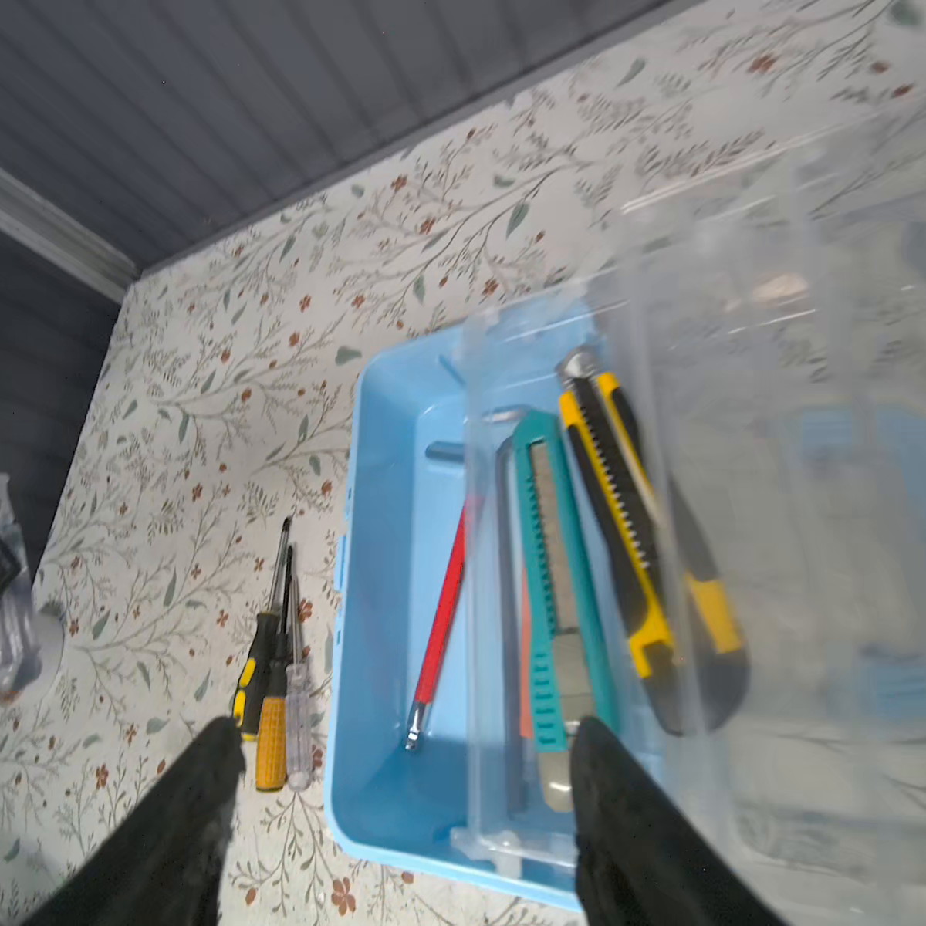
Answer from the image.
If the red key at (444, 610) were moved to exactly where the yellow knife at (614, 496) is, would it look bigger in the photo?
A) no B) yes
B
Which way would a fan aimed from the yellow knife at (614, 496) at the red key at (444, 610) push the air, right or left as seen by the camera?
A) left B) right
A
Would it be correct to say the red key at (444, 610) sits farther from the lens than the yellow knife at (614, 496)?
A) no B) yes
B
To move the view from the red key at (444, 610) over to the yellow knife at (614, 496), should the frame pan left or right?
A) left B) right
B
